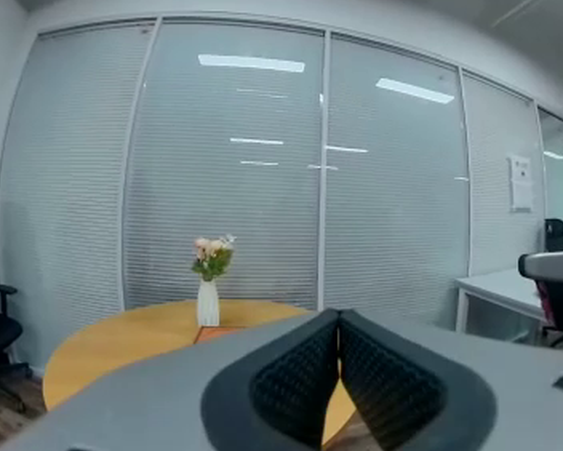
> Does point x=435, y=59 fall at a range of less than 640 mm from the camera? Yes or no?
no
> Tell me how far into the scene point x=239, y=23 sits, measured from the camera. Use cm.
124 cm
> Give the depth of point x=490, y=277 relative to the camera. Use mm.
1315 mm
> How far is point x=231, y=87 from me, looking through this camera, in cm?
127 cm
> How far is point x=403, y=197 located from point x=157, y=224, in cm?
143 cm
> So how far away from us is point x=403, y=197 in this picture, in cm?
135 cm
